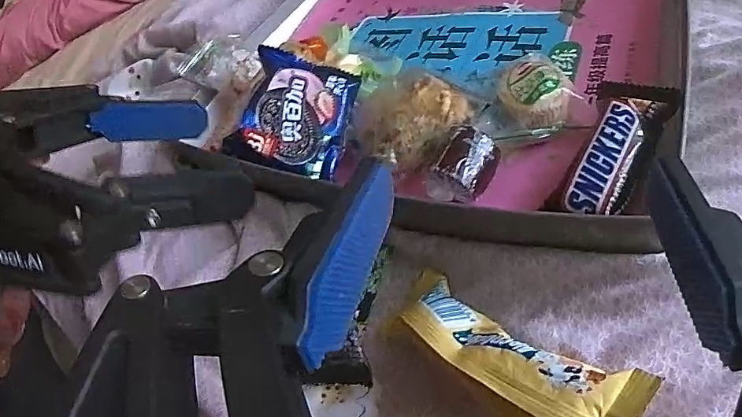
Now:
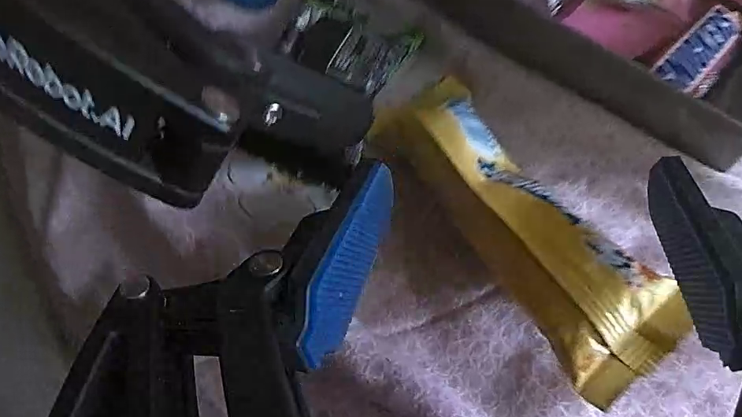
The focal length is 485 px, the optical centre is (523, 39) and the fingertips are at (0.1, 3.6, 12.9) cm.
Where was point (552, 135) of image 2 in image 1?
[511, 286]
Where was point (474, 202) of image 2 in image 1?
[455, 371]
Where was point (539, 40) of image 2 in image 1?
[469, 221]
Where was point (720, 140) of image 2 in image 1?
[635, 237]
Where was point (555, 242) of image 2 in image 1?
[516, 379]
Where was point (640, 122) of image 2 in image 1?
[573, 246]
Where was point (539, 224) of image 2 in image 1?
[502, 370]
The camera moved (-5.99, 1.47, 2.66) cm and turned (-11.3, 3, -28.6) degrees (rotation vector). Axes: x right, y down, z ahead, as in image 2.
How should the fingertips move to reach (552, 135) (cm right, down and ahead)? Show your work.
In image 1: (511, 286)
Lens distortion: too large to triangulate
Depth ≈ 15.9 cm
Right of the camera = (x − centre x) × depth ÷ focal length = (552 − 523) × 15.9 ÷ 485 = 1.0 cm
Down from the camera = (y − centre y) × depth ÷ focal length = (135 − 39) × 15.9 ÷ 485 = 3.1 cm
From the fingertips = (right, down, depth) − fingertips = (1.0, 3.1, 15.9) − (0.1, 3.6, 12.9) = (0.9, -0.5, 3.0) cm
Between the fingers? no
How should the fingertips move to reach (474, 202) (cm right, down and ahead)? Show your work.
In image 1: (455, 371)
Lens distortion: too large to triangulate
Depth ≈ 12.1 cm
Right of the camera ≈ -1.3 cm
Down from the camera ≈ 4.2 cm
From the fingertips = (right, down, depth) − fingertips = (-1.3, 4.2, 12.1) − (0.1, 3.6, 12.9) = (-1.4, 0.6, -0.8) cm
Between the fingers? yes
